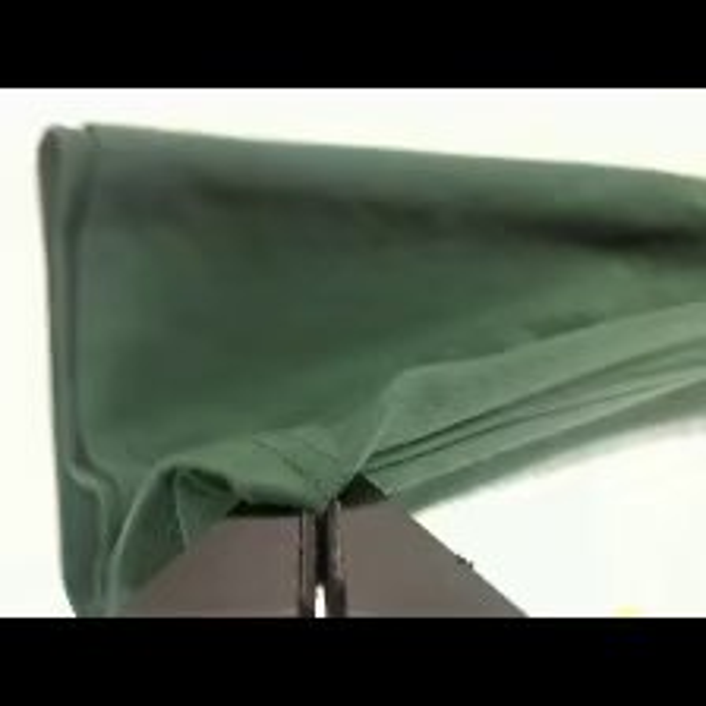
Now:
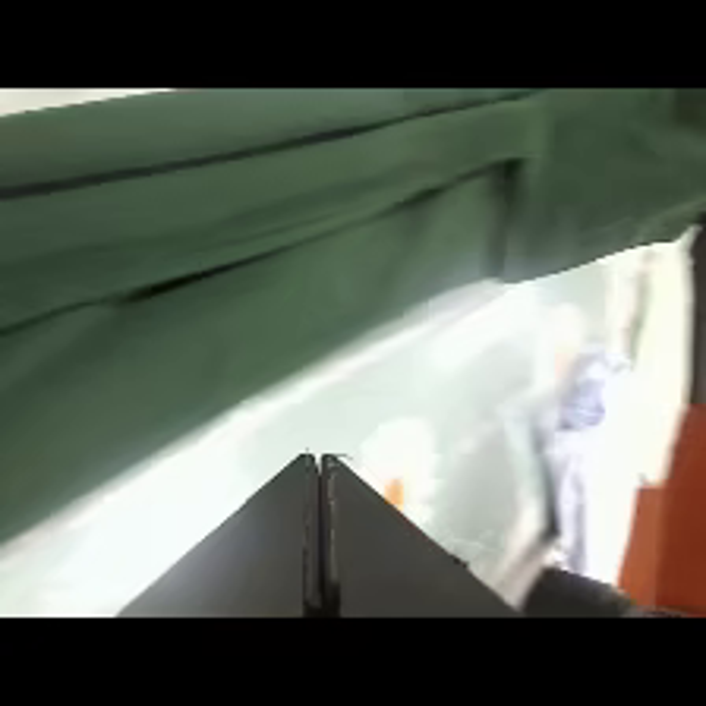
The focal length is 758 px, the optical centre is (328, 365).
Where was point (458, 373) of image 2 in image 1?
[703, 518]
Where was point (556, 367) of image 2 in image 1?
out of view
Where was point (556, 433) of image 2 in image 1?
out of view
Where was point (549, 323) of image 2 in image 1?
out of view
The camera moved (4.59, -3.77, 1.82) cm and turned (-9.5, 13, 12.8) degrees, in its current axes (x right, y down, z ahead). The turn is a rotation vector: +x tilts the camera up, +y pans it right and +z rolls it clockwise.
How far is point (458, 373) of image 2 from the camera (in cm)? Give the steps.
Match in image 1: (703, 518)
Lens distortion: small
Without the rotation = (703, 518) rotated by (9.5, -13, -12.8) degrees = (514, 323)
Shift in x = 514 - 458 = 56 px
Pixels from centre = 514 - 328 = 186 px
Depth = (focal length * move right - pixels from centre * move ahead) / shift = (758 * 4.59 - 186 * 1.82) / 56 = (3479.22 - 338.52) / 56 = 3140.7 / 56 = 56.1 cm
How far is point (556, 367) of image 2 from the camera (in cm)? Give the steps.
Match in image 1: out of view, so can't triangulate
Estimated depth: about 72.9 cm
